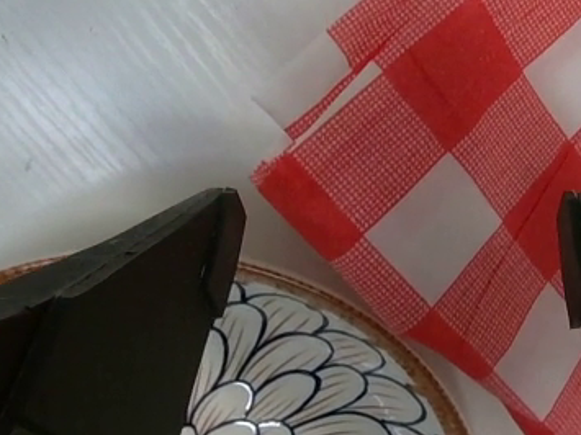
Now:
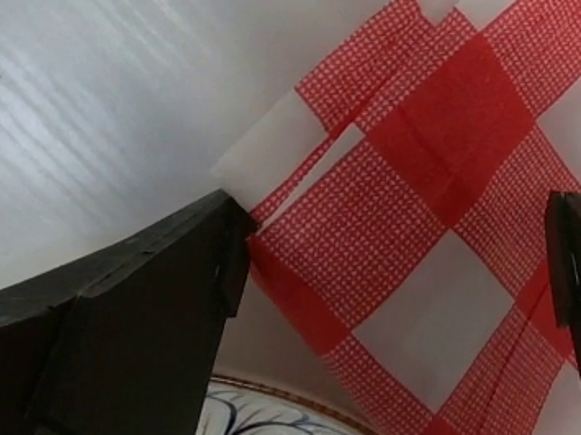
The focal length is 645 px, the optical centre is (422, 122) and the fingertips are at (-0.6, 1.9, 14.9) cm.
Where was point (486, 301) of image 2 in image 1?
[478, 216]
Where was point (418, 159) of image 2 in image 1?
[424, 92]
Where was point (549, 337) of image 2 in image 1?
[532, 259]
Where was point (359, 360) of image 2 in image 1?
[370, 259]
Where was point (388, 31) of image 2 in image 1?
out of view
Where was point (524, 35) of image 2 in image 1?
out of view
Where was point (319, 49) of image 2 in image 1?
[349, 1]
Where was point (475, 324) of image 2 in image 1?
[469, 240]
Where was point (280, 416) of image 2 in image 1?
[305, 324]
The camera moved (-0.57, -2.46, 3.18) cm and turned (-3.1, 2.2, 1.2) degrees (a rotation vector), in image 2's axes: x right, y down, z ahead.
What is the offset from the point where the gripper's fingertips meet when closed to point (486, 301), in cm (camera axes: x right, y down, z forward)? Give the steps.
In image 1: (478, 216)
Lens distortion: small
Corrected for the turn = (478, 216) rotated by (3.1, -2.2, -1.2) degrees = (454, 179)
Parallax in y = 179 - 301 = -122 px
Pixels from centre = 179 - 122 = 57 px
Depth = (focal length * move down - pixels from centre * move ahead) / parallax = (645 * (-2.46) - 57 * 3.18) / (-122) = (-1586.7 - 181.26) / (-122) = -1767.96 / (-122) = 14.5 cm
Right of the camera = (x - centre x) * depth / focal length = (486 - 422) * 14.5 / 645 = 1.4 cm
Down from the camera = (y - centre y) * depth / focal length = (301 - 122) * 14.5 / 645 = 4.0 cm
Offset = (right, down, depth) - fingertips = (1.4, 4.0, 14.5) - (-0.6, 1.9, 14.9) = (2.0, 2.1, -0.4) cm
If I closed now, would that point be between the fingertips? maybe
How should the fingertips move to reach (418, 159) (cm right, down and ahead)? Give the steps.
In image 1: (424, 92)
Lens distortion: small
Corrected for the turn = (424, 92) rotated by (3.1, -2.2, -1.2) degrees = (398, 57)
Parallax in y = 57 - 159 = -102 px
Pixels from centre = 57 - 122 = -65 px
Depth = (focal length * move down - pixels from centre * move ahead) / parallax = (645 * (-2.46) - (-65) * 3.18) / (-102) = (-1586.7 - (-206.7)) / (-102) = -1380 / (-102) = 13.5 cm
Right of the camera = (x - centre x) * depth / focal length = (418 - 422) * 13.5 / 645 = -0.1 cm
Down from the camera = (y - centre y) * depth / focal length = (159 - 122) * 13.5 / 645 = 0.8 cm
Offset = (right, down, depth) - fingertips = (-0.1, 0.8, 13.5) - (-0.6, 1.9, 14.9) = (0.5, -1.1, -1.4) cm
If I closed now, would that point be between the fingertips? no
